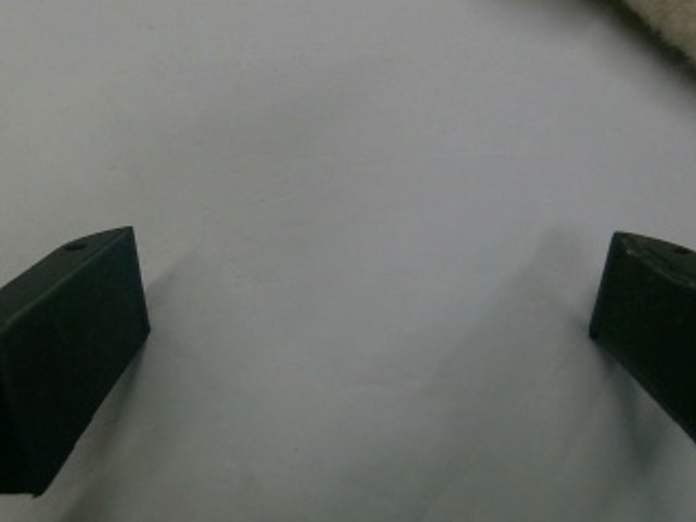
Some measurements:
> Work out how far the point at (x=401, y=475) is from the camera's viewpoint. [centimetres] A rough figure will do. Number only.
9
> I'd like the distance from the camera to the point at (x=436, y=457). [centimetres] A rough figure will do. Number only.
9
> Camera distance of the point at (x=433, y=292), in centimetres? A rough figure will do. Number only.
10
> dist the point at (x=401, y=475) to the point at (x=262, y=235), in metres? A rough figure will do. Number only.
0.06
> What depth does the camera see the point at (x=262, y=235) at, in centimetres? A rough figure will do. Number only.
11
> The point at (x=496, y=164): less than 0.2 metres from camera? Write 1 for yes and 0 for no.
1
